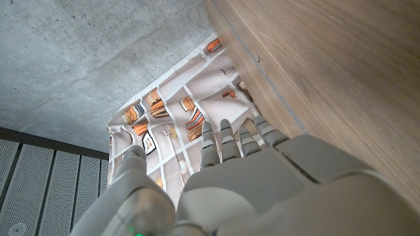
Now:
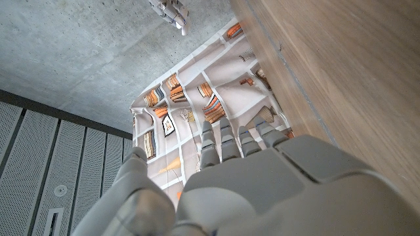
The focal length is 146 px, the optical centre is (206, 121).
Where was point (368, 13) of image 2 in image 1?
[350, 13]
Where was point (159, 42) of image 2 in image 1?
[138, 56]
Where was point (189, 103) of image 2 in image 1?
[171, 118]
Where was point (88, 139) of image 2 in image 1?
[57, 165]
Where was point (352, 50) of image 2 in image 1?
[334, 56]
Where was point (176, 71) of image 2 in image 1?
[157, 86]
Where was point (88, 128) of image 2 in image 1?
[58, 152]
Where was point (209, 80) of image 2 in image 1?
[191, 94]
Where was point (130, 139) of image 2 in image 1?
[107, 161]
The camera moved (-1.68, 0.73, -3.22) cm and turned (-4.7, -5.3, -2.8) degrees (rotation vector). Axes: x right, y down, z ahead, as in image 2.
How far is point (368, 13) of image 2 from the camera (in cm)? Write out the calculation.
Same point in image 1: (350, 13)
Lens distortion: small, but non-square pixels can throw off triangulation
Depth by eye ≈ 12.8 cm
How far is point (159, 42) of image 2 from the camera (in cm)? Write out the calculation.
Same point in image 1: (138, 56)
Lens distortion: small, but non-square pixels can throw off triangulation
Depth by eye ≈ 94.2 cm
